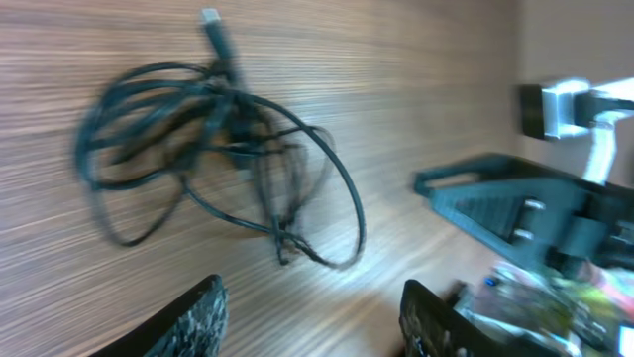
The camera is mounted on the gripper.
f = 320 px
1. For this image, determine the depth of point column 211, row 63. Answer in millimeters. A rough figure will do. Digits only.
227
2. In terms of distance to the camera, which is greater: point column 208, row 268 or point column 595, row 60?
point column 595, row 60
3. From the camera, how far is point column 362, row 279? Answer in millimeters. A rough figure will do. Digits only.
367
